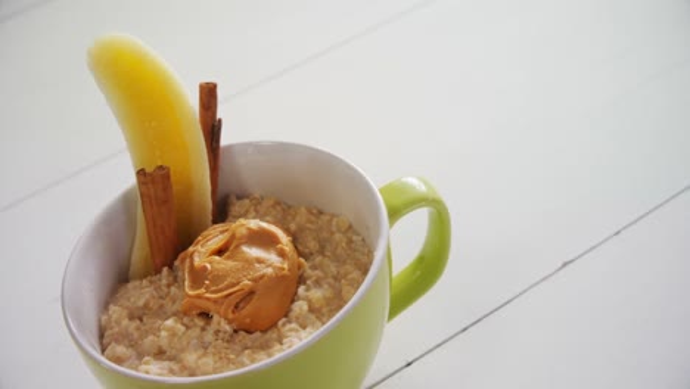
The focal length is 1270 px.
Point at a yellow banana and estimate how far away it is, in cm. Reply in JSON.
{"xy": [154, 131], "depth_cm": 44.4}
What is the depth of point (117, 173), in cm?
60.8
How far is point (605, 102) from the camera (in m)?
0.605
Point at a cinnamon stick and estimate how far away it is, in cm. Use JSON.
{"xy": [211, 136], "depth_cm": 46.2}
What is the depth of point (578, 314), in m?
0.497
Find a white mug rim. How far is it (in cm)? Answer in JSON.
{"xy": [276, 358], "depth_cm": 39.2}
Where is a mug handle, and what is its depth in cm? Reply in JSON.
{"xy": [431, 248], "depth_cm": 46.7}
